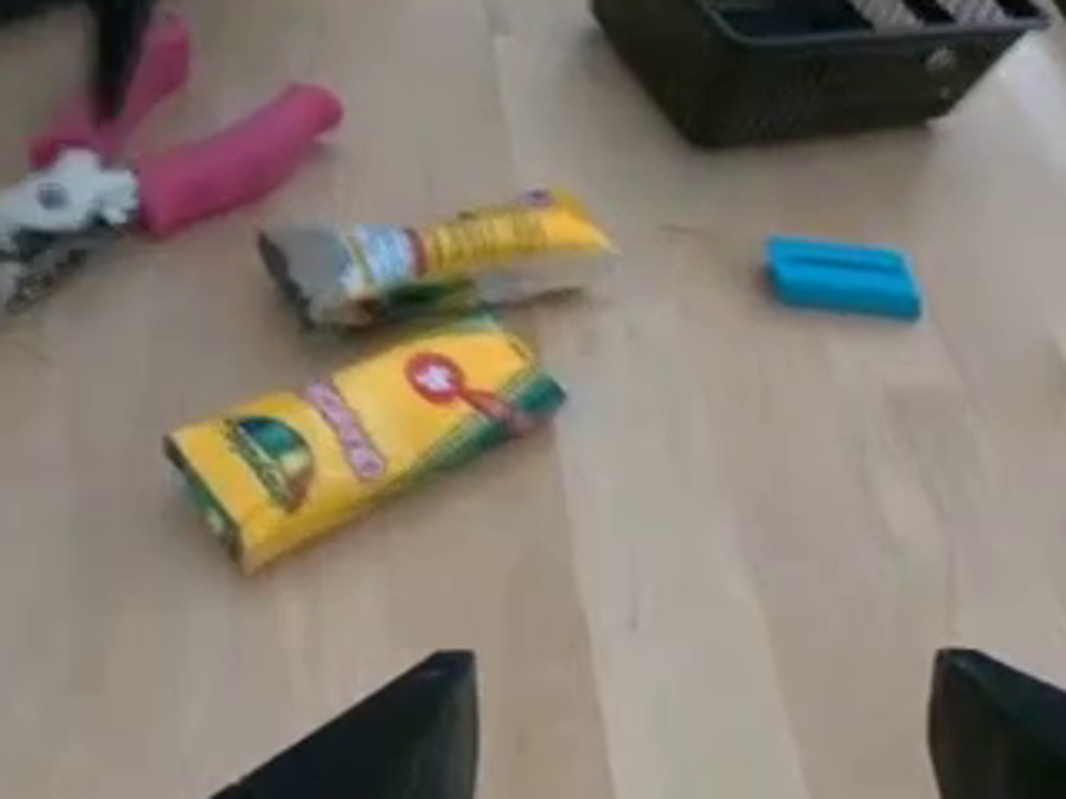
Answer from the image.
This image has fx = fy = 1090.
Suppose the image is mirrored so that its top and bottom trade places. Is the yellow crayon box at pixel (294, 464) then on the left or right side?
Left.
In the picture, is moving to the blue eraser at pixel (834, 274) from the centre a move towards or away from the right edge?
Towards.
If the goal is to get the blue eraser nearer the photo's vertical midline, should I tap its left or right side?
Right.
